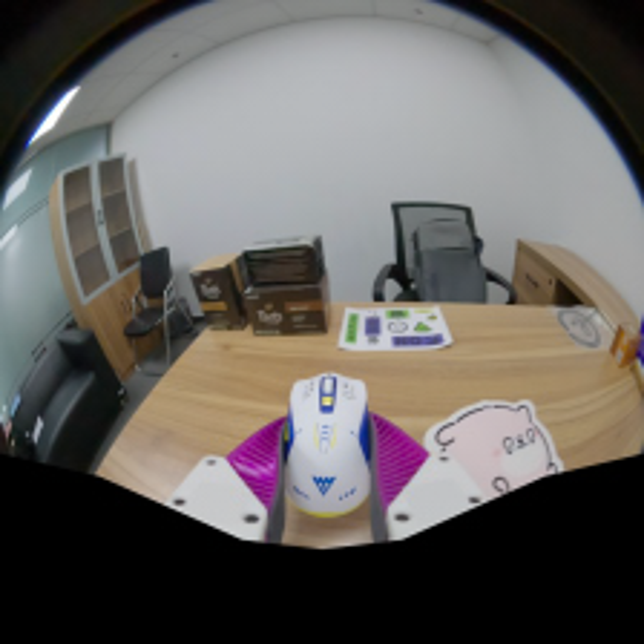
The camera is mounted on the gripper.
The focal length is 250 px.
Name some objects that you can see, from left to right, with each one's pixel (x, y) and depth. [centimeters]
black chair: [156, 268]; 172.1 cm
brown cardboard box: [219, 283]; 47.6 cm
brown cardboard box: [271, 309]; 46.3 cm
sticker sheet: [363, 329]; 47.4 cm
black chair: [412, 219]; 111.1 cm
gray backpack: [447, 254]; 99.0 cm
pink pig mouse pad: [501, 447]; 21.2 cm

